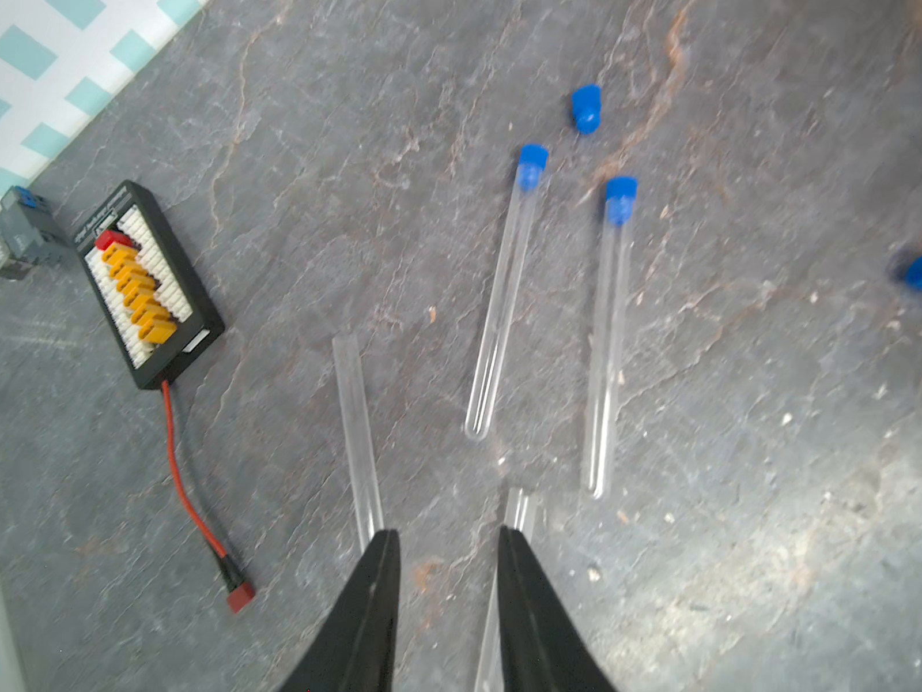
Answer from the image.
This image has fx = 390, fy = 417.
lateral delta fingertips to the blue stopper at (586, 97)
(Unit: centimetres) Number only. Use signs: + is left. -8.0
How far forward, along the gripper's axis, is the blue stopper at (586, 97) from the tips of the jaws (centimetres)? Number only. 19.1
